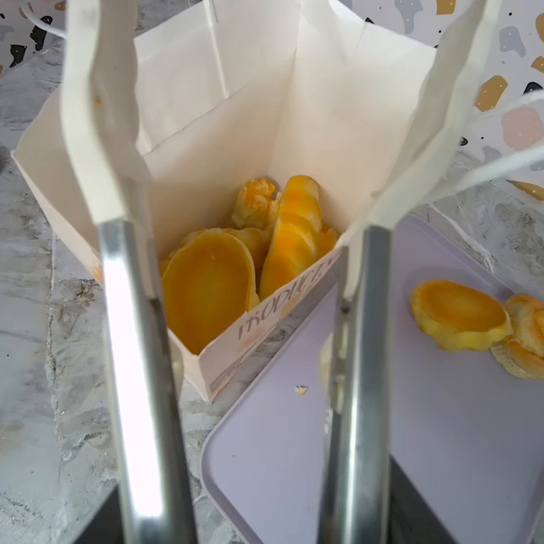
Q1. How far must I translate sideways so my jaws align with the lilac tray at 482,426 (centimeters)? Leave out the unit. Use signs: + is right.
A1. 23.0

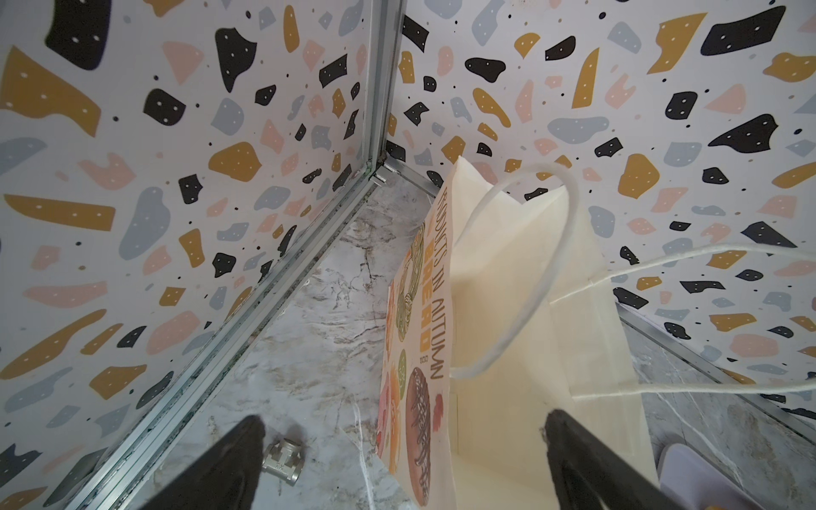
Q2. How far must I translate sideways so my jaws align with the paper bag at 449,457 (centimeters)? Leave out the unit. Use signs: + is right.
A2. 2.2

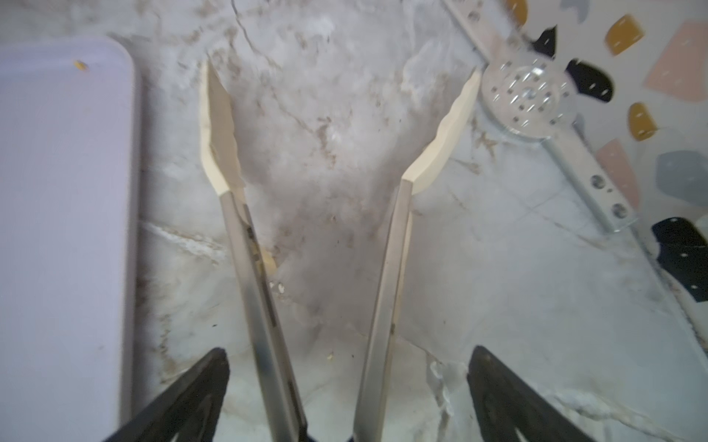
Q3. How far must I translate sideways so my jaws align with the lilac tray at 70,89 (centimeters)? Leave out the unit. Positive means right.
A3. -18.7

